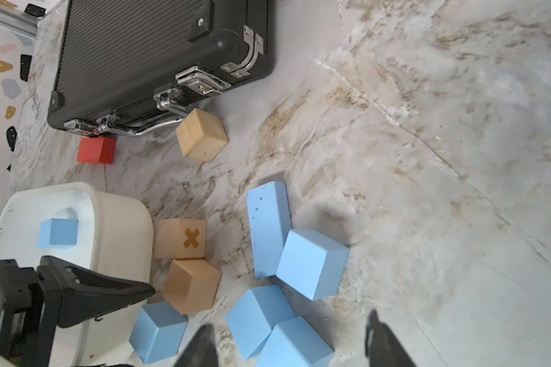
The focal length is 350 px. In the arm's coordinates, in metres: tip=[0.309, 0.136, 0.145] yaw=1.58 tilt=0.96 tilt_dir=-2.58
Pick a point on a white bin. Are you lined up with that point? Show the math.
White bin: pixel (118, 222)
Going straight down, the gripper lands at: (436, 303)
Error right in the image ≈ -0.258 m
Error up in the image ≈ 0.050 m
Image right, in the arm's axes = (cos(yaw), sin(yaw)) = (cos(1.58), sin(1.58)) = (-0.009, 1.000)
Image up, in the arm's axes = (-sin(yaw), cos(yaw)) = (-1.000, -0.009)
Move = error right × image right + error up × image up = -0.258 × (-0.009, 1.000) + 0.050 × (-1.000, -0.009) = (-0.048, -0.258) m
Target = tip + move = (0.309, 0.136) + (-0.048, -0.258) = (0.261, -0.122) m
Distance to move = √((-0.048)² + (-0.258)²) = 0.262 m
Lined up (within 0.02 m)? 0.262 ≥ 0.02, so no
